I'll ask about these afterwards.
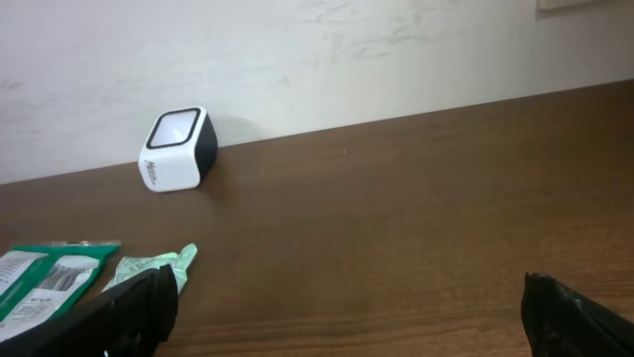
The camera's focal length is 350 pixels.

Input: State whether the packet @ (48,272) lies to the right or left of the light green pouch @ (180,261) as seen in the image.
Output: Left.
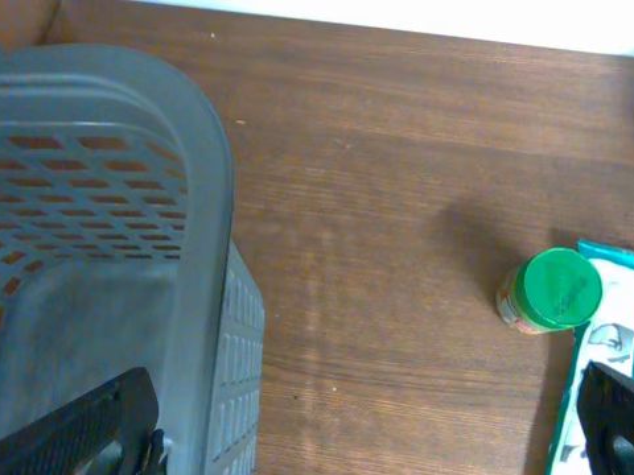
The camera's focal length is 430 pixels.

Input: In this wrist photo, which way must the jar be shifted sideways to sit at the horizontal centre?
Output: Left.
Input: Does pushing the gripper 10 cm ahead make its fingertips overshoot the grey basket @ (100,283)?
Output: No.
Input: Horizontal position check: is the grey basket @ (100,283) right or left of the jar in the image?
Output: Left.
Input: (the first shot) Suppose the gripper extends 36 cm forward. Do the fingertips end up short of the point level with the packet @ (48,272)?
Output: No.
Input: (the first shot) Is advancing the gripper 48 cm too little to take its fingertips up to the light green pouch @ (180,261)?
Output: No.
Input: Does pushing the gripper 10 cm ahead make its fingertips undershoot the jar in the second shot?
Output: Yes.
